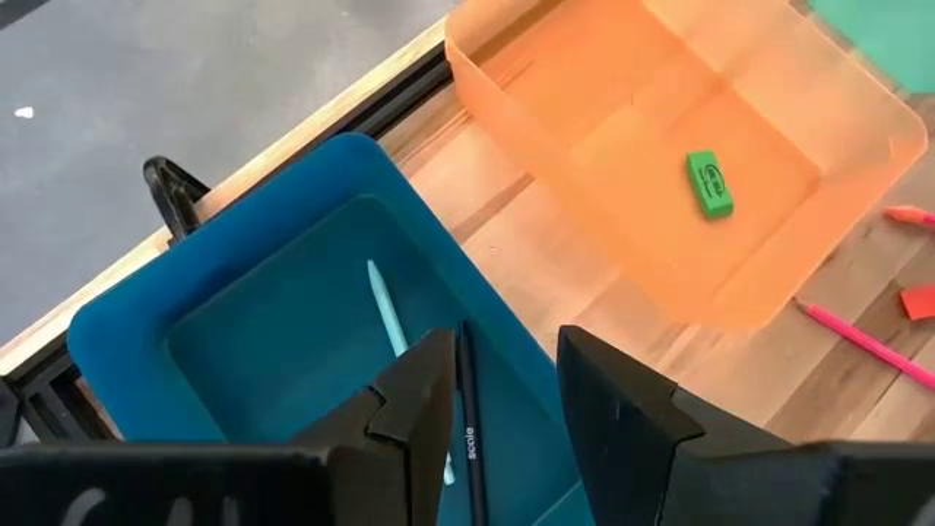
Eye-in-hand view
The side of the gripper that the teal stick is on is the left.
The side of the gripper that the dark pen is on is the left.
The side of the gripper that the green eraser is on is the right.
